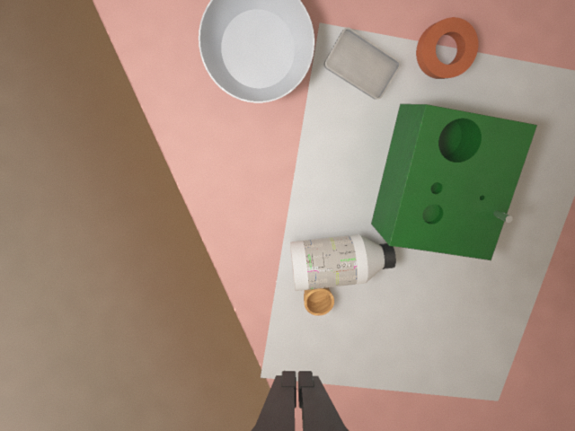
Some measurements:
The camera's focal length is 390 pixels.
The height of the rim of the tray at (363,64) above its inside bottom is 0.8 cm.
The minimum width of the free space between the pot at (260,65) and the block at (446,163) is 11.4 cm.
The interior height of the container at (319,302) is 2.4 cm.
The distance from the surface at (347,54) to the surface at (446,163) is 15.8 cm.
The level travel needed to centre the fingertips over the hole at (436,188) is 16.1 cm.
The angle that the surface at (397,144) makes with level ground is 90 deg.
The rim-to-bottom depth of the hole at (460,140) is 4.1 cm.
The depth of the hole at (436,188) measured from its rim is 1.1 cm.
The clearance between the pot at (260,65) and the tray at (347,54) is 2.6 cm.
